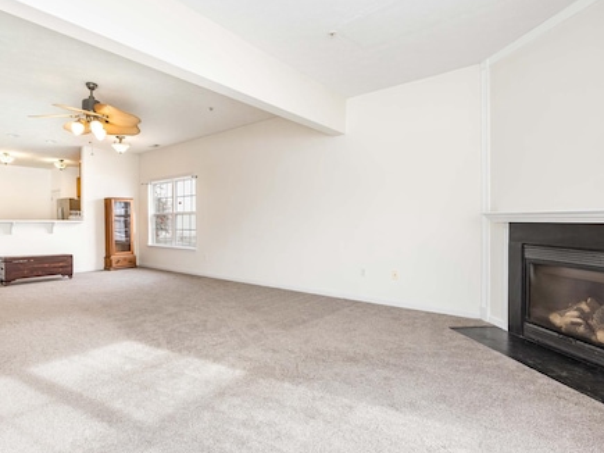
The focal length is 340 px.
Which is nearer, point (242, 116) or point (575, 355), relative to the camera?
point (575, 355)

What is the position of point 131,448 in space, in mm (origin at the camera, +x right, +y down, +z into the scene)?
(-810, 1043, 1513)

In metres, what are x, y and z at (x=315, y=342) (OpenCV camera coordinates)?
(0.10, 1.03, 3.09)

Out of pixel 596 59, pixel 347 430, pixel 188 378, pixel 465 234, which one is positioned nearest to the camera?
pixel 347 430

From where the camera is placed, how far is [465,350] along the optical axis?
306cm

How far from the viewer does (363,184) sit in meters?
4.68

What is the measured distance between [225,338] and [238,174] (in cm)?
360

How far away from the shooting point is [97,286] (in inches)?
208

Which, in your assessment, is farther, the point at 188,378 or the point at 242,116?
the point at 242,116

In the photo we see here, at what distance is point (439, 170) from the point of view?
13.7 ft

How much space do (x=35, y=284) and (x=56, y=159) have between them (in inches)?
151

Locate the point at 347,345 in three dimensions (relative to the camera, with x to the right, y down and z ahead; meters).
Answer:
(0.37, 1.03, 3.06)

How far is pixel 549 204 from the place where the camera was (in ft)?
10.8

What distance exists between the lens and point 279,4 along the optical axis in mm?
2667

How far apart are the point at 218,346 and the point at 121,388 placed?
0.91 m

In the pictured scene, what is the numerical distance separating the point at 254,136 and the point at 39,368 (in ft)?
14.9

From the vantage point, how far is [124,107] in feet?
15.2

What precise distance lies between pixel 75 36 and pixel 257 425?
8.49 ft

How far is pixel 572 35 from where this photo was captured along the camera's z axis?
3.07 meters

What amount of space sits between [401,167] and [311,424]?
332 centimetres

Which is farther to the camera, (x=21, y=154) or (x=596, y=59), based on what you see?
(x=21, y=154)

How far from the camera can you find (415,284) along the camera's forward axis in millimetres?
4352

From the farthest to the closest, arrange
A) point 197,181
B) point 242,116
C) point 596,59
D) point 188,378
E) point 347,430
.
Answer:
point 197,181 > point 242,116 > point 596,59 > point 188,378 > point 347,430
